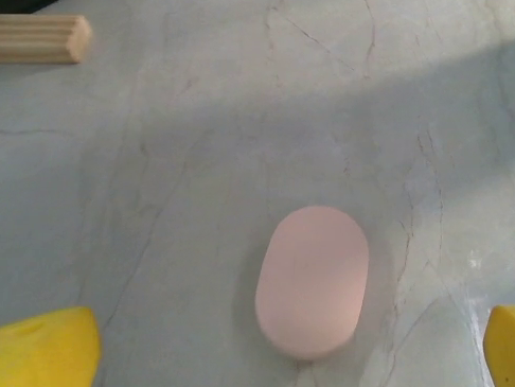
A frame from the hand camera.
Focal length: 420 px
The pink case — how wide is it in reality? (in centimetres) Just the number.
Answer: 4.0
Quick one: the pink case or the table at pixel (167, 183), which is farther out from the camera?
Answer: table
How long would the pink case be if I held it up to a ruler? (in centimetres) Just the number.
Answer: 5.9
